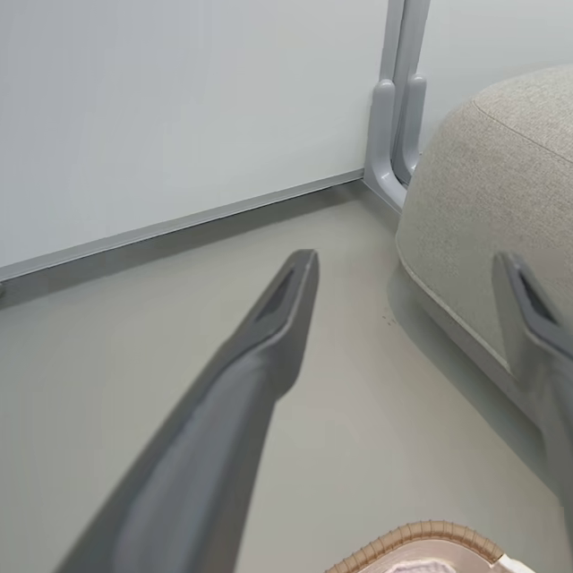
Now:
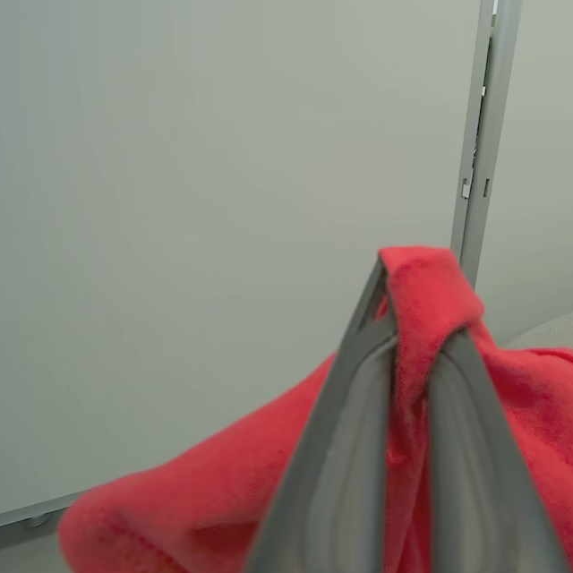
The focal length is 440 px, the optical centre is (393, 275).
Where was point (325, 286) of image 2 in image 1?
[212, 14]
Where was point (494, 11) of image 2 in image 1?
out of view
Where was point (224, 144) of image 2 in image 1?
out of view
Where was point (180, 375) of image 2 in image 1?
[13, 140]
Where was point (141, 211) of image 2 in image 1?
out of view
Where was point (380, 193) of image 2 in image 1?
out of view
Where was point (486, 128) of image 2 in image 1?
out of view
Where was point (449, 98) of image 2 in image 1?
out of view
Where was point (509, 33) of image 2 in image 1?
out of view
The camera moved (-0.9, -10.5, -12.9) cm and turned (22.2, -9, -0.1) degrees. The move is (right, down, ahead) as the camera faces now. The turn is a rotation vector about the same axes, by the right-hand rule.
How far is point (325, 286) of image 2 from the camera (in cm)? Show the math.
Same point in image 1: (212, 14)
Lens distortion: too large to triangulate
Estimated depth: about 73.3 cm
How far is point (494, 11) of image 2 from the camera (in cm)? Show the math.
Same point in image 1: out of view, so can't triangulate
Estimated depth: about 70.3 cm
